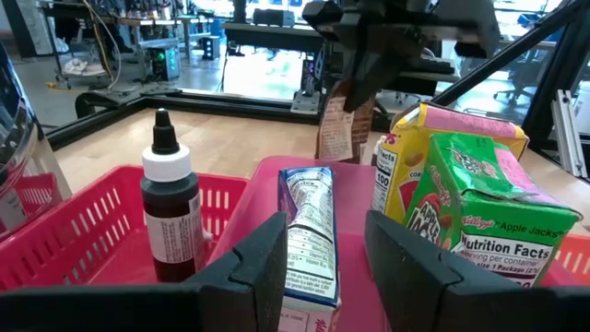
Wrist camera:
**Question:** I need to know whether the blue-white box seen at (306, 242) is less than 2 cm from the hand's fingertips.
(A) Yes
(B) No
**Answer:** B

